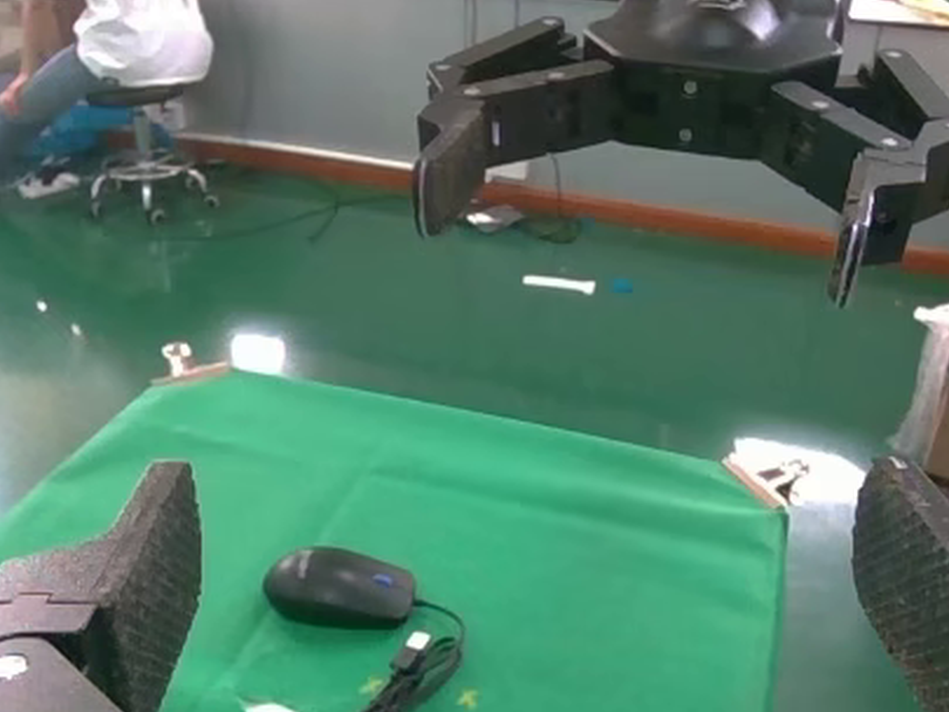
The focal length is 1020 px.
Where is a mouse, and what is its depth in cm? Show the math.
Pixel: (329, 586)
Edge pixels: (266, 579), (413, 597)
Span in the image = √((413 - 266)² + (597 - 579)²) = 148 px
Physical span ≈ 10.3 cm
Distance from the camera = focal length · physical span / span in the image = 1020 · 10.3 / 148 = 71.0 cm
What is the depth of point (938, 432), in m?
0.921
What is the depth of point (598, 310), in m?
1.336
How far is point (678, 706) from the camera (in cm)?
66.1
